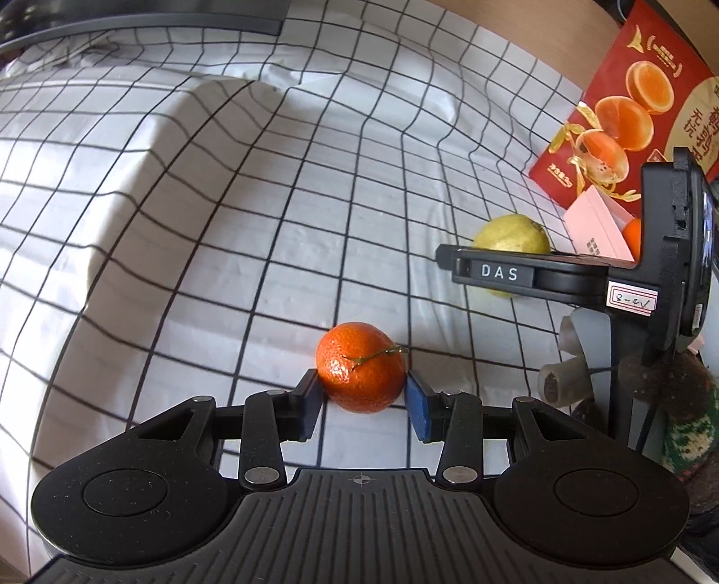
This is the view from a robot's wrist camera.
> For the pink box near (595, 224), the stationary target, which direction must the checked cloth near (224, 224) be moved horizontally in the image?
right
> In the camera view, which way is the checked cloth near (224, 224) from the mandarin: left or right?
left
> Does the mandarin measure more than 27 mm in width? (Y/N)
Y
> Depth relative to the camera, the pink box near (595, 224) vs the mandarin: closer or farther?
farther
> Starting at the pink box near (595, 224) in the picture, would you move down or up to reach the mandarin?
down
